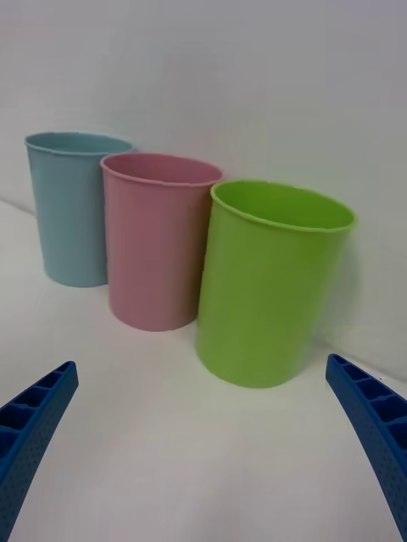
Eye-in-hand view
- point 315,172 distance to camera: 0.429 metres
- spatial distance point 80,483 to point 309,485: 0.218 metres
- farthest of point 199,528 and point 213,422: point 213,422
